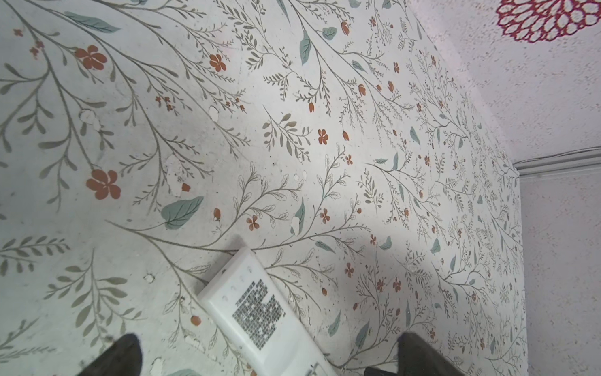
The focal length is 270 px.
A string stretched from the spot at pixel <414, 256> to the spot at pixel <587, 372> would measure 56.8 centimeters.
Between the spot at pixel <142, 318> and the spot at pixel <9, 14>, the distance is 18.0 centimeters.
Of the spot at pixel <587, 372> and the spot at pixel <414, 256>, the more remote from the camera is the spot at pixel <587, 372>.
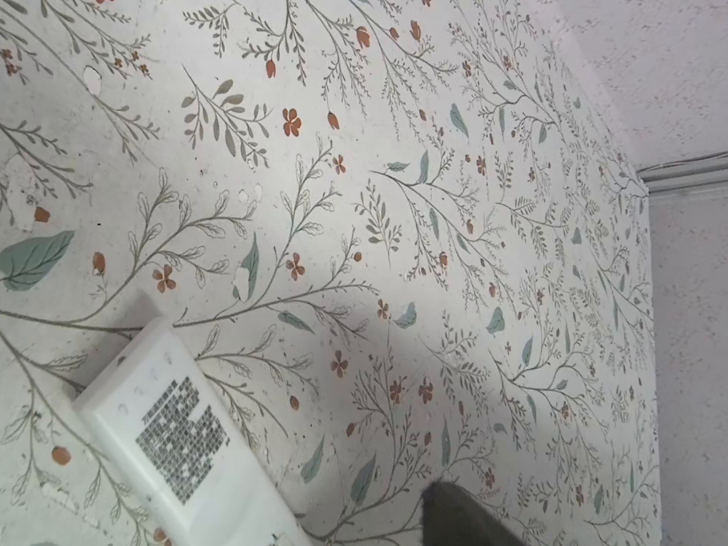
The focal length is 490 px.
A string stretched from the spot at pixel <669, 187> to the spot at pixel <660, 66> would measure 22.8 centimeters.
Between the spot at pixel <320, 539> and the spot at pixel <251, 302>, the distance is 12.7 centimeters.
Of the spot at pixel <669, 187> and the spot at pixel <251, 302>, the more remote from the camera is the spot at pixel <669, 187>.
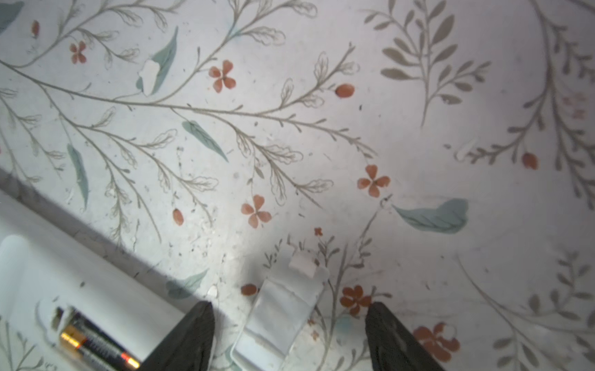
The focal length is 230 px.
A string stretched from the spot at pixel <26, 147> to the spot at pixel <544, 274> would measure 26.2 centimeters.
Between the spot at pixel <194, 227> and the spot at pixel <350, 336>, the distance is 8.8 centimeters.
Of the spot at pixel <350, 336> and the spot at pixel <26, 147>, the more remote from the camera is the spot at pixel <26, 147>.
